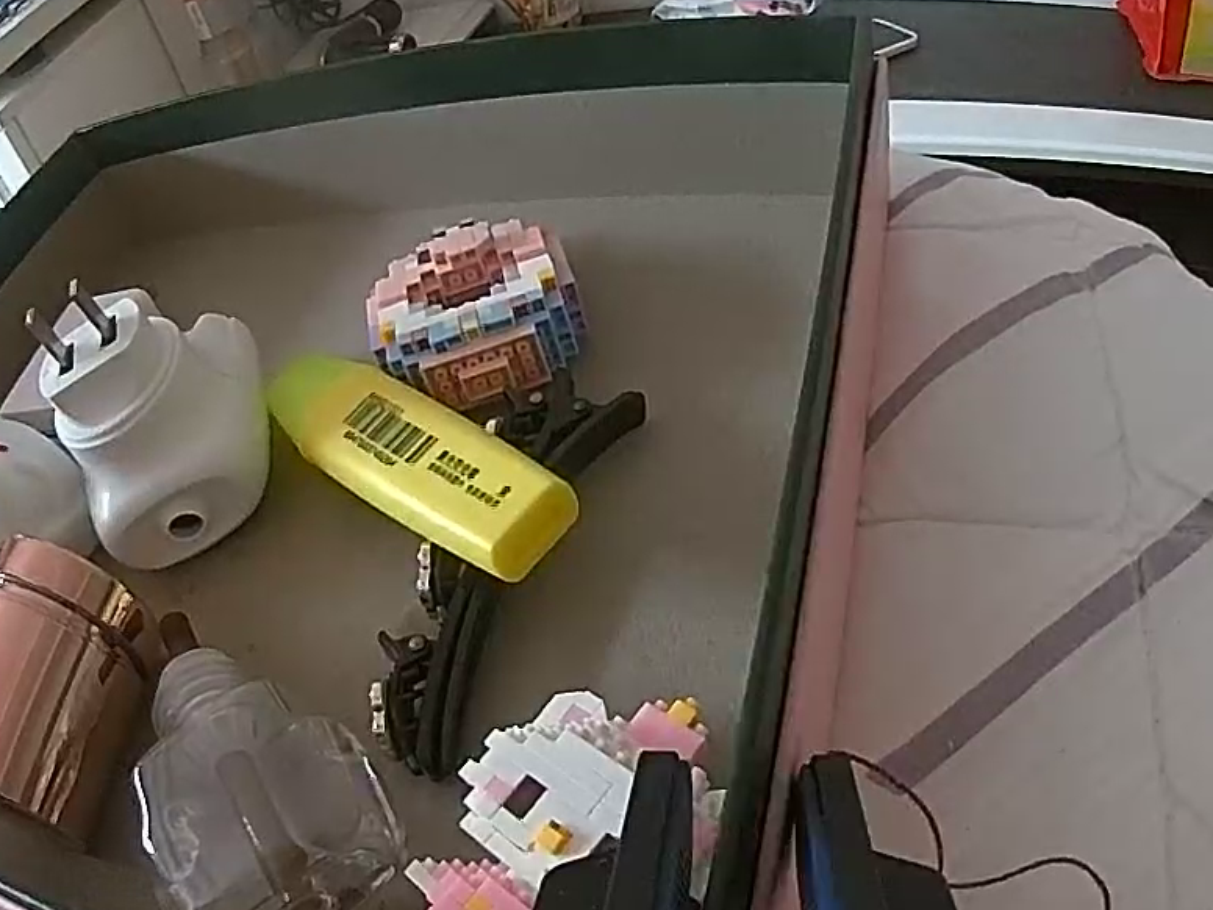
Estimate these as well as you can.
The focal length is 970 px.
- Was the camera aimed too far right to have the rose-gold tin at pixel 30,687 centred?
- yes
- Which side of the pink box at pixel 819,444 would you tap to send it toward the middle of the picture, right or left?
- right
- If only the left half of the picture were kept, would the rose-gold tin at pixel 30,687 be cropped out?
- no
